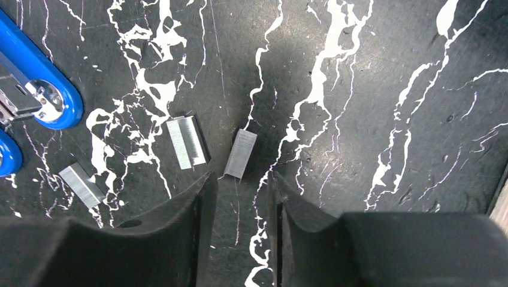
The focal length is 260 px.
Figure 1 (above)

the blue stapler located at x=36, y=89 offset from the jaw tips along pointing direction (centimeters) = 5.5
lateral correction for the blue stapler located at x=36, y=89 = left
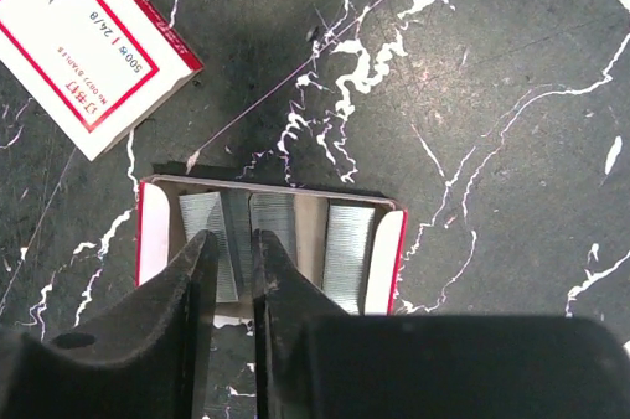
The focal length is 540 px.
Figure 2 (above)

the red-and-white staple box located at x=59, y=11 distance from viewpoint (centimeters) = 13.9
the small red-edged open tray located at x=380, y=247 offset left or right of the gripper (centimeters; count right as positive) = 4.1
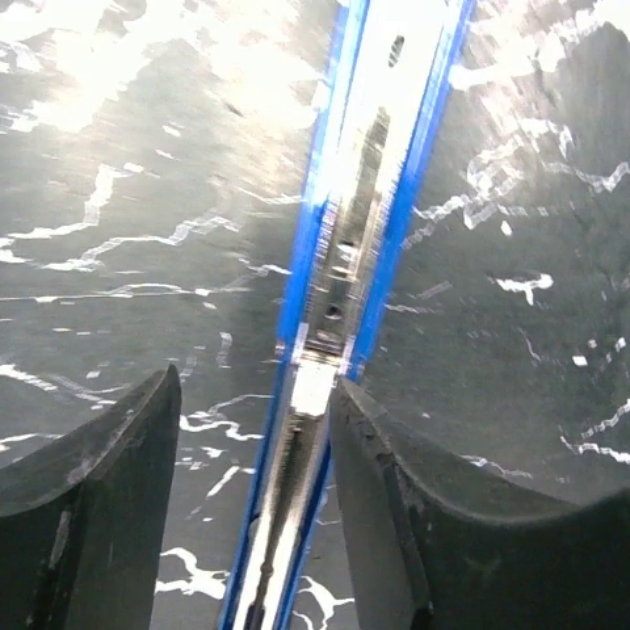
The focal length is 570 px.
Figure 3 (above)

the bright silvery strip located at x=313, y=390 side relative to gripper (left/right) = right
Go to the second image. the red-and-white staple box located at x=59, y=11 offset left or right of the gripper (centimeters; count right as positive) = -4.4
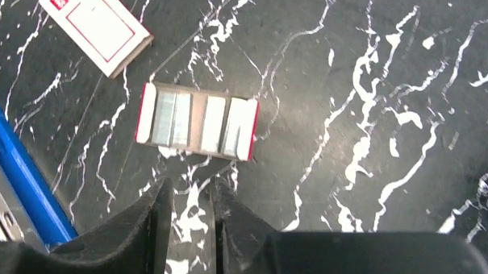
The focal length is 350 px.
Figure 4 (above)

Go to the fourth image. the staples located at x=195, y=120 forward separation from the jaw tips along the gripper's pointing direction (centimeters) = 7.2
